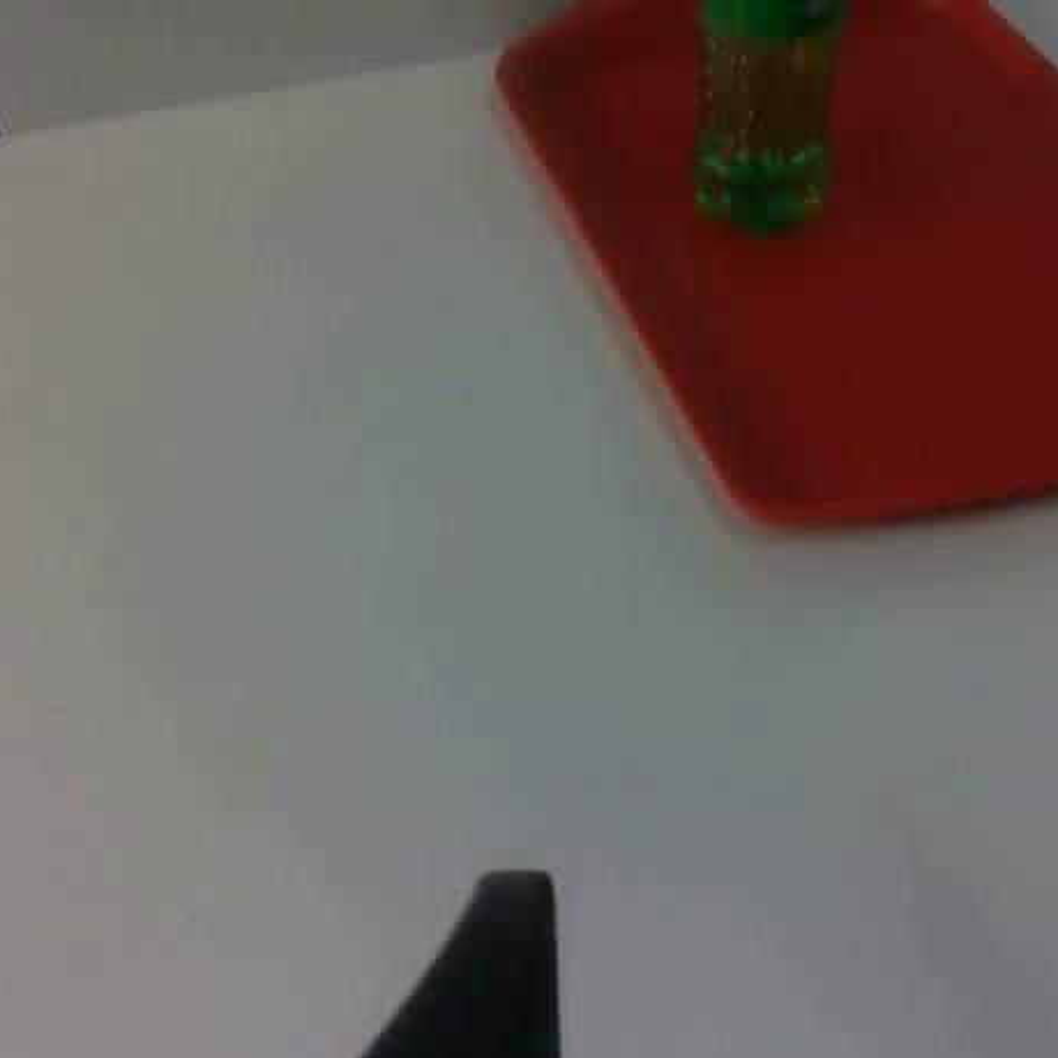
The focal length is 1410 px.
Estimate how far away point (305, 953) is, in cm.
41.8
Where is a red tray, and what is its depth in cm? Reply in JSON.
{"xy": [1010, 312], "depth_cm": 59.1}
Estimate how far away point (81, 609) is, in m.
0.503
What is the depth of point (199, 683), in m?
0.481
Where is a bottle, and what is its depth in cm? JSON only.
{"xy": [771, 51], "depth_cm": 56.2}
